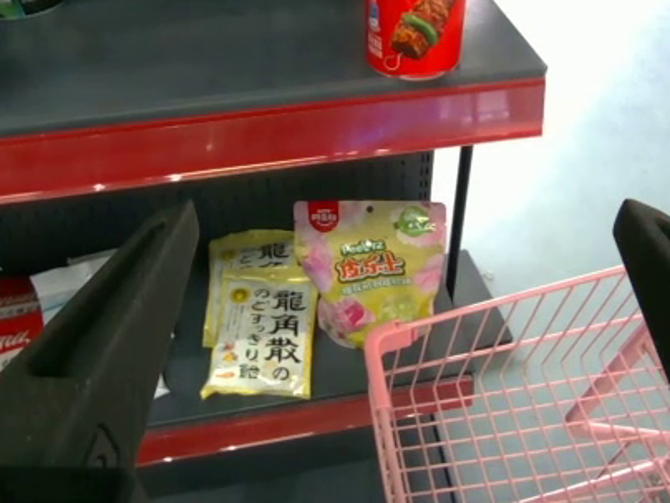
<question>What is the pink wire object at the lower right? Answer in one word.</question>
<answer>Basket</answer>
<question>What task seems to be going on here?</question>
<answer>A robot or hand-held gripper seems to be picking goods from a store shelf or stocking it.</answer>
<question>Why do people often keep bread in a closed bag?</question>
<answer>To stop it drying out</answer>
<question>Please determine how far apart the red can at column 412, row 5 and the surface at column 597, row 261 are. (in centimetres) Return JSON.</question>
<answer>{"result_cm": 138.7}</answer>
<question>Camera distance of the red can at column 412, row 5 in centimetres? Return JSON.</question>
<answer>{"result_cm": 32.2}</answer>
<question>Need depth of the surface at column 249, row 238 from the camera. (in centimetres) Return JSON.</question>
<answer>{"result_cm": 82.9}</answer>
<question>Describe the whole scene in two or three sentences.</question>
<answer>Dark shelves with red front edges hold a few packaged goods, including yellow bags with Japanese writing and a colourful pouch with pink flowers on it. A red can stands on the shelf above, and a pink wire basket is at the lower right. Dark gripper fingers come in from the left and right sides of the view.</answer>
